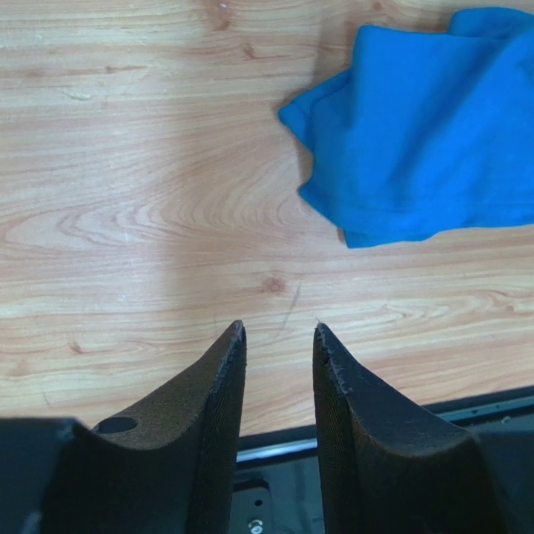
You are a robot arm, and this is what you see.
How much left-right adjustment before the fingers are lined up with the teal shirt at pixel 524,134? Tell me briefly. Approximately 14.7 cm right.
What's the along-axis gap between the gripper tips and the teal shirt at pixel 524,134? Tell me briefly. 17.1 cm ahead.
